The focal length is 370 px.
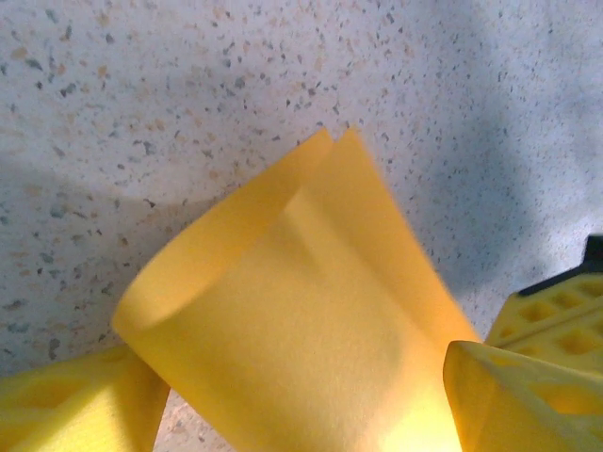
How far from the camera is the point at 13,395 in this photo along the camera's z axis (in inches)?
2.54

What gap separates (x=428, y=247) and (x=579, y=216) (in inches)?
8.39

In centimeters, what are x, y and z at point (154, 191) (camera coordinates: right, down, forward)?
(-4.1, -1.0, 10.3)

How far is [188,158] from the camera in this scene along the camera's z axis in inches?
4.26

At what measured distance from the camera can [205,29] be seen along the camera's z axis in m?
0.11

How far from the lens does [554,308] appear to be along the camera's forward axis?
13.4 centimetres

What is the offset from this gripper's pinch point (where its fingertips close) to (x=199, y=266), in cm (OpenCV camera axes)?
(-3.1, -2.2, 1.2)

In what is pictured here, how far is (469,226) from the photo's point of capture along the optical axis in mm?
202

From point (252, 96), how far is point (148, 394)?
0.09 m

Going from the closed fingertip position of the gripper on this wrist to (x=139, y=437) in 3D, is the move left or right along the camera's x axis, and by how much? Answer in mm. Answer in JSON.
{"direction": "left", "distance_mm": 36}

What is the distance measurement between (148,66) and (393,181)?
0.11 metres

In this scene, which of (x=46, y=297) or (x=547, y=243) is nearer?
(x=46, y=297)

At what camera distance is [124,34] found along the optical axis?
9.7 centimetres

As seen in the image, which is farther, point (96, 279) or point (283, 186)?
point (283, 186)

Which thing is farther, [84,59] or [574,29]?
[574,29]

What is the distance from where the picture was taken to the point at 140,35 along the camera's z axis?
0.10m

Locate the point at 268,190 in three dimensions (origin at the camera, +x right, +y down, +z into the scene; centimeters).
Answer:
(-1.1, -1.2, 12.3)

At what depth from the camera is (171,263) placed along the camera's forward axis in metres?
0.10

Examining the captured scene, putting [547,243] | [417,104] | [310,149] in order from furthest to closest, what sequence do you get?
1. [547,243]
2. [417,104]
3. [310,149]

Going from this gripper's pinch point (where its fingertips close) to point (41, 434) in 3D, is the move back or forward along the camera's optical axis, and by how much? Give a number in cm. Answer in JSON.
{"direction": "back", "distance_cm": 3.9}

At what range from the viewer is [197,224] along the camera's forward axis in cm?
10.8

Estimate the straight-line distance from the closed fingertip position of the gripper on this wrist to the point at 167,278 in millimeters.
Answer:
43

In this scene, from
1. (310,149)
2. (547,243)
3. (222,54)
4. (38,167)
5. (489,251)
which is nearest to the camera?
(38,167)

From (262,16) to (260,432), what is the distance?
0.12 meters

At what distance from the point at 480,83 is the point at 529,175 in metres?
0.08

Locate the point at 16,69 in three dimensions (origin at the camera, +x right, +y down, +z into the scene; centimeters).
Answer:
(-6.6, -3.6, 8.4)

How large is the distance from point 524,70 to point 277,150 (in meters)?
0.20
